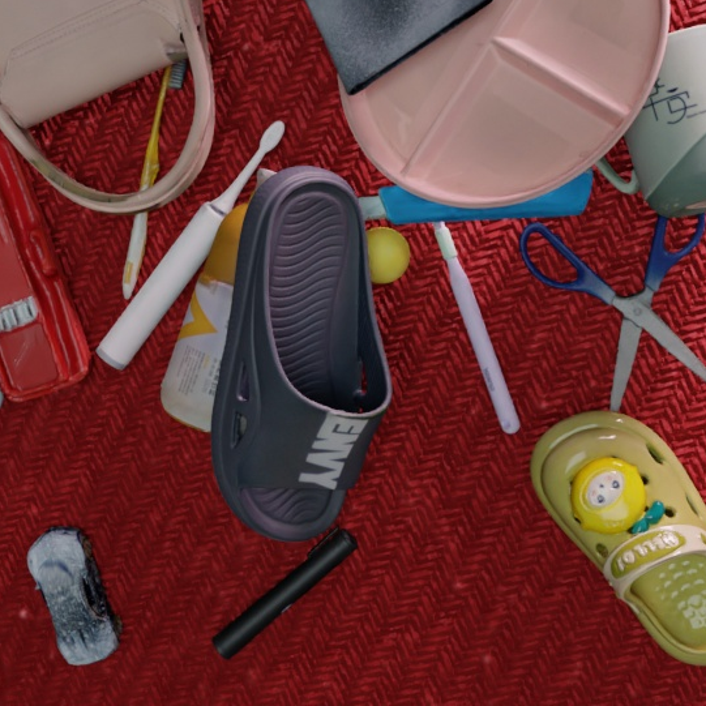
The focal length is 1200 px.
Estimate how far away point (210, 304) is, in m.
0.824
